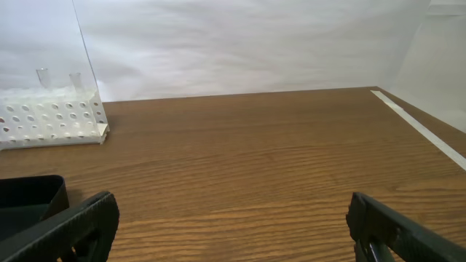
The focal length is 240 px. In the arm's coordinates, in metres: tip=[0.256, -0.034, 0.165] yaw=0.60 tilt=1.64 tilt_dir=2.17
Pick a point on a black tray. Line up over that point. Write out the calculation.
Black tray: at (33, 196)
Going straight down, the gripper lands: below the picture
Error right in the picture: about -0.267 m
Error up in the picture: about 0.133 m
Picture right, in the arm's axes = (cos(yaw), sin(yaw)) = (cos(0.60), sin(0.60)) = (0.825, 0.565)
Picture up, in the arm's axes = (-sin(yaw), cos(yaw)) = (-0.565, 0.825)
Move = error right * picture right + error up * picture up = -0.267 * (0.825, 0.565) + 0.133 * (-0.565, 0.825) = (-0.295, -0.041) m
Target = tip + move = (0.256, -0.034) + (-0.295, -0.041) = (-0.039, -0.075) m
Length of the move = sqrt((-0.295)^2 + (-0.041)^2) = 0.298 m
Lined up before moving (within 0.02 m)? 0.298 >= 0.02, so no
